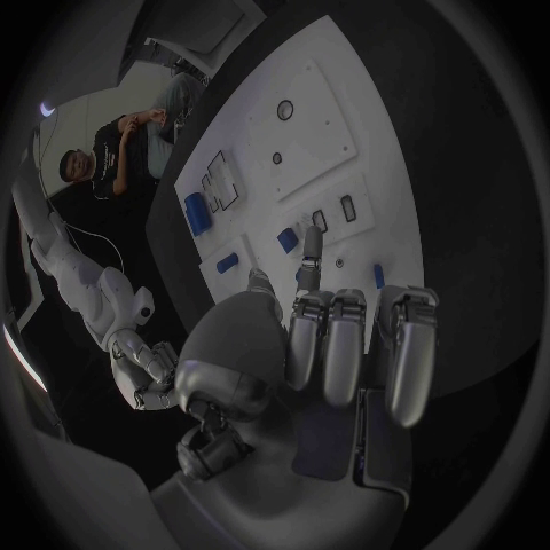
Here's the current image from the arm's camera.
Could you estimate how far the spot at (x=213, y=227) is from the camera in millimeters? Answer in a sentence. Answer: From the viewpoint of this photo, the spot at (x=213, y=227) is 274mm away.
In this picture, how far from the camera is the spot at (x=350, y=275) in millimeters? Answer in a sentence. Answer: The distance from the camera to the spot at (x=350, y=275) is 189mm.
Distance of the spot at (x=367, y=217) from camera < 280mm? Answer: Yes
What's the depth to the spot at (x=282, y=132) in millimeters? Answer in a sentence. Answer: The distance between the camera and the spot at (x=282, y=132) comes out to 158mm.
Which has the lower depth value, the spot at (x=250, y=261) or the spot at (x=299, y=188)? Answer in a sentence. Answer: Comparing the spot at (x=250, y=261) with the spot at (x=299, y=188), the nearer to the camera is the spot at (x=299, y=188).
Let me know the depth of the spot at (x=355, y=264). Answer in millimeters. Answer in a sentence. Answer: Relative to the camera, the spot at (x=355, y=264) sits at a depth of 181mm.
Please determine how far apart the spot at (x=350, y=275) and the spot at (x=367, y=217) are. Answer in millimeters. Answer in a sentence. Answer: Taking depth into account, the spot at (x=350, y=275) and the spot at (x=367, y=217) are 65mm apart.
